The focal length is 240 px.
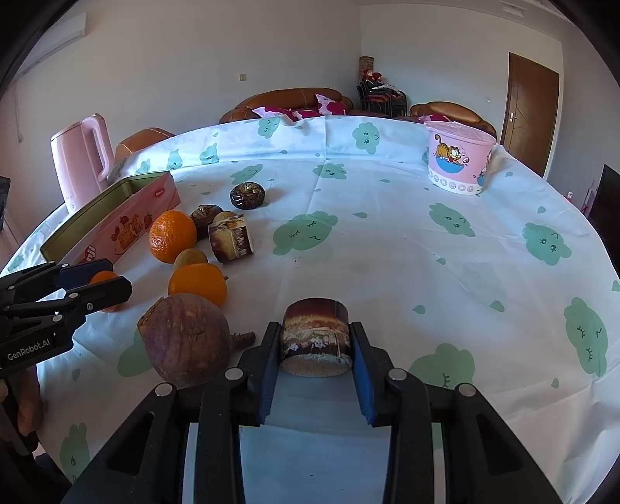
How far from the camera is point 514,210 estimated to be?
20.5 cm

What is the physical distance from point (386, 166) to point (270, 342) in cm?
32.0

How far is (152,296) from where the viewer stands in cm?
15.7

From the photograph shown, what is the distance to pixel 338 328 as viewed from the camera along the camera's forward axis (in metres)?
0.102

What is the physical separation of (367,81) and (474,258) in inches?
160.48

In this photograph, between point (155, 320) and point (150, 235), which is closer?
point (155, 320)

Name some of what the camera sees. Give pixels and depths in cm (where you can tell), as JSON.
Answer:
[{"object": "large reddish-brown round fruit", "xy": [186, 339], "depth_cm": 8.6}, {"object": "worktop", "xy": [388, 248], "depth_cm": 18.4}, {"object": "pink cartoon tub", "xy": [459, 159], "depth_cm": 23.0}, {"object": "short brown-and-cream banded cylinder", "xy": [316, 337], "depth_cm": 9.6}, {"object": "pink kettle", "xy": [83, 163]}]

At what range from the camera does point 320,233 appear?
201mm

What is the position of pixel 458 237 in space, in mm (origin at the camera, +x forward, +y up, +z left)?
(193, 28, -137)

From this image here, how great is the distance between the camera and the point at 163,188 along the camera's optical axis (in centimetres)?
24.5

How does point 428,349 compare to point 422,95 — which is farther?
point 422,95

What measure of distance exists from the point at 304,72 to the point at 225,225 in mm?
3528

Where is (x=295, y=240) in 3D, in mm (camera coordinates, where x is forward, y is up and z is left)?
(196, 22, 15)

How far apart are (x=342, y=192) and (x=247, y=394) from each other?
9.21 inches

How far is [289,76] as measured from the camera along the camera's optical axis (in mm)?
2373

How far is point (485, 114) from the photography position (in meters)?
2.306

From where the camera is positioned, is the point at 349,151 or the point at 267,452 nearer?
the point at 267,452

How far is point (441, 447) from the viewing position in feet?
0.248
